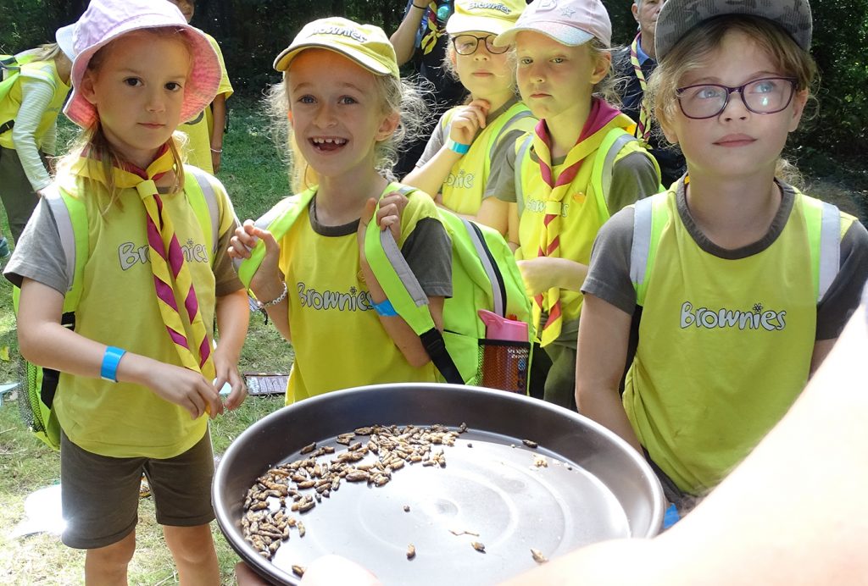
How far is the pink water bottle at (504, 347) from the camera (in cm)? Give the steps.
Edges: (502, 316), (502, 390)
Actual size ≈ 22.3 cm
Size in the image = 390 - 316 = 74 px
Focal length ≈ 800 px
Distance = focal length · actual size / size in the image = 800 · 22.3 / 74 = 241.1 cm
